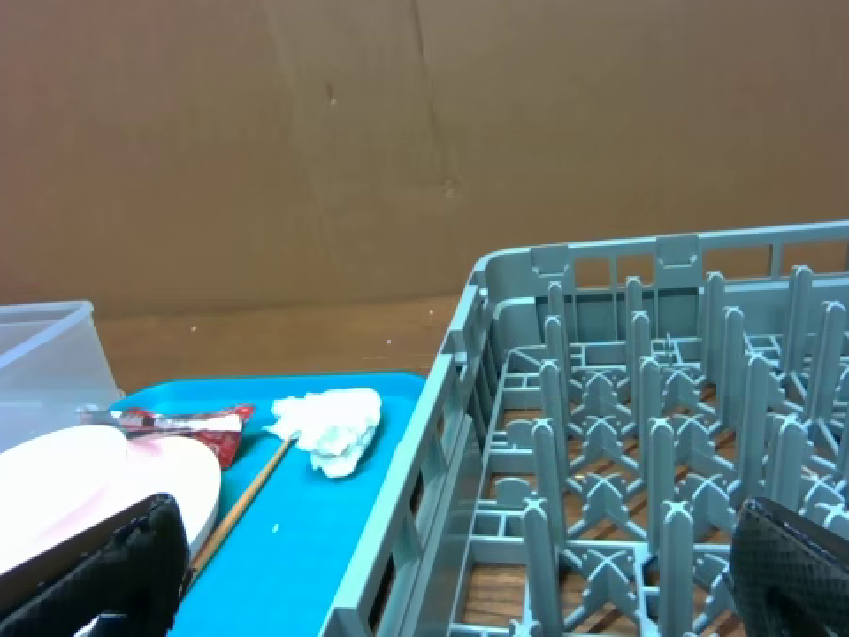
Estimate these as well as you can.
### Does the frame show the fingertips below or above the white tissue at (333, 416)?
The fingertips appear below the white tissue at (333, 416) in the frame.

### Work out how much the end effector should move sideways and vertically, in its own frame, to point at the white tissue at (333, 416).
It's 0.087 metres left and 0.158 metres down.

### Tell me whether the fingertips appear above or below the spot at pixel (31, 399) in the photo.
The fingertips appear below the spot at pixel (31, 399) in the photo.

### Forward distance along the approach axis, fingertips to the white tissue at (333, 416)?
0.261 metres ahead.

